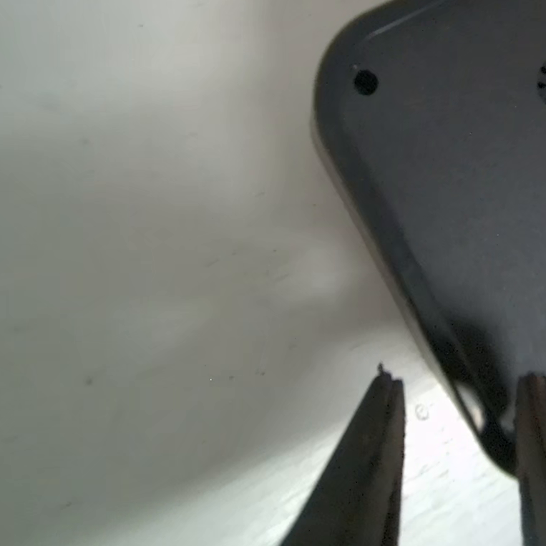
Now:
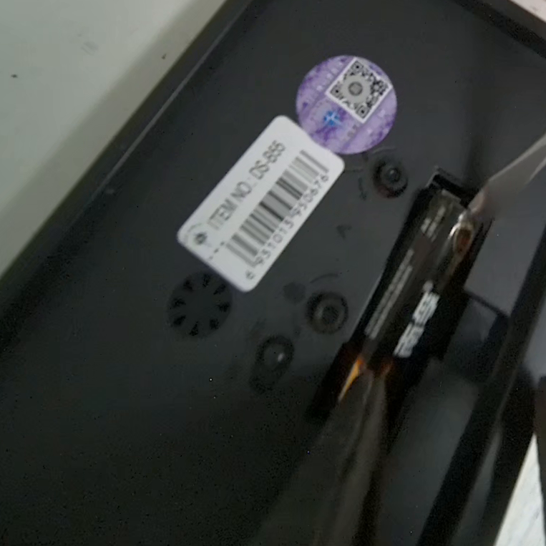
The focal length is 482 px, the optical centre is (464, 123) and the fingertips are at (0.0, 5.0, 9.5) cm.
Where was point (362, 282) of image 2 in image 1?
out of view
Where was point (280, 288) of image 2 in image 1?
out of view
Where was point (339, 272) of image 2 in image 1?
out of view
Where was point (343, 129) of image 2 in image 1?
out of view
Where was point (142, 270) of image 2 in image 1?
[533, 31]
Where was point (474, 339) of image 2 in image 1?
out of view
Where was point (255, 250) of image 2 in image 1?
out of view
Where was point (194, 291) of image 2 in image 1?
out of view
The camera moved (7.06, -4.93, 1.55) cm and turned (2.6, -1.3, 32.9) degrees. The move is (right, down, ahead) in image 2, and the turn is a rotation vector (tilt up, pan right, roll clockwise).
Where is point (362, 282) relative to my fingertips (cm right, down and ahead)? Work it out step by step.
In image 1: out of view, so can't triangulate
Estimated depth ~ 10.4 cm
Right of the camera ~ -2.2 cm
Down from the camera ~ 3.2 cm
Offset = (right, down, depth) - fingertips = (-2.2, 3.2, 10.4) - (0.0, 5.0, 9.5) = (-2.2, -1.8, 0.9) cm
Would the fingertips close on that exact spot? no
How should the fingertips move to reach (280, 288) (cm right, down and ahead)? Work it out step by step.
In image 1: out of view, so can't triangulate
Estimated depth ~ 10.0 cm
Right of the camera ~ -3.8 cm
Down from the camera ~ 3.2 cm
Offset = (right, down, depth) - fingertips = (-3.8, 3.2, 10.0) - (0.0, 5.0, 9.5) = (-3.8, -1.8, 0.5) cm
Would the fingertips close on that exact spot? maybe
